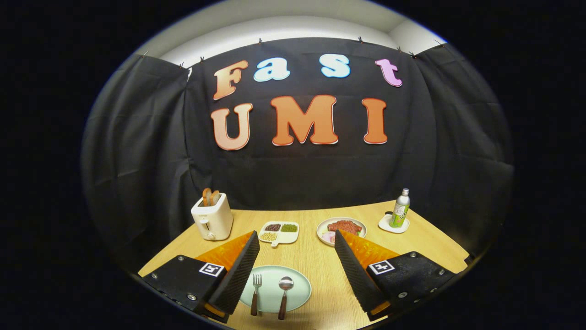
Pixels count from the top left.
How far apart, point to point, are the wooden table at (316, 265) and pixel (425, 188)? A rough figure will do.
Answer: 0.96m
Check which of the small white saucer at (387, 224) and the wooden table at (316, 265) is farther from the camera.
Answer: the small white saucer
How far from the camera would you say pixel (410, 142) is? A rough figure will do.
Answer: 0.71m
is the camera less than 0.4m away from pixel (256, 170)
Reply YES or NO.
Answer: NO
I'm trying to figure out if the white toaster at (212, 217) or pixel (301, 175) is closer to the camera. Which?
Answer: the white toaster at (212, 217)
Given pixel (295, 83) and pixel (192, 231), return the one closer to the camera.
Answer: pixel (192, 231)
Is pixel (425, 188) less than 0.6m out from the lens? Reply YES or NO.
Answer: NO
